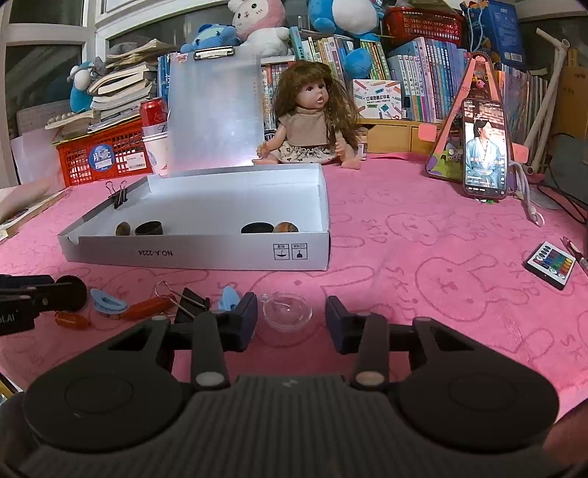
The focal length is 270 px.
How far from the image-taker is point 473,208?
0.327 metres

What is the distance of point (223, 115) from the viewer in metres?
0.560

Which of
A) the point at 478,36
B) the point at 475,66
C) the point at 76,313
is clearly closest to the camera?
the point at 76,313

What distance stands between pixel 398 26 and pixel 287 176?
0.549m

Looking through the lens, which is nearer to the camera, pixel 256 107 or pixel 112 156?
pixel 256 107

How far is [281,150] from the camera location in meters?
0.564

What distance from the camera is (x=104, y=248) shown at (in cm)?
22.7

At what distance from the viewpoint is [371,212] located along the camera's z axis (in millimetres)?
325

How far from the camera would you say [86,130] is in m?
0.573

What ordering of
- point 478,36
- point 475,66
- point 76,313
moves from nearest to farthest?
point 76,313, point 475,66, point 478,36

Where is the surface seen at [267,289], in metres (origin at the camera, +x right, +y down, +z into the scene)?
(-0.017, 0.042, 0.206)

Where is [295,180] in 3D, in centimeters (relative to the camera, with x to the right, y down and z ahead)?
(0.7, -8.2, 41.3)

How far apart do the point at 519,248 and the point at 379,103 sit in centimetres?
47.1

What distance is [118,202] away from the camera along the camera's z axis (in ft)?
1.141

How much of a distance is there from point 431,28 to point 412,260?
2.186 ft

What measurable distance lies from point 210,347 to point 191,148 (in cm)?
57.2

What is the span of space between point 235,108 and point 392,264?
19.78 inches

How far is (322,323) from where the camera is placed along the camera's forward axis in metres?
0.172

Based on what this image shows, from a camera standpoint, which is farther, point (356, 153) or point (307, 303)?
point (356, 153)

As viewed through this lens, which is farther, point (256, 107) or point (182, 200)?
point (256, 107)

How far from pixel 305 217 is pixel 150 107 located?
455 mm

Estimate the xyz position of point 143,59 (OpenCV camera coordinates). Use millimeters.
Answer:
(-371, -442, 513)

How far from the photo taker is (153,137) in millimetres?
532
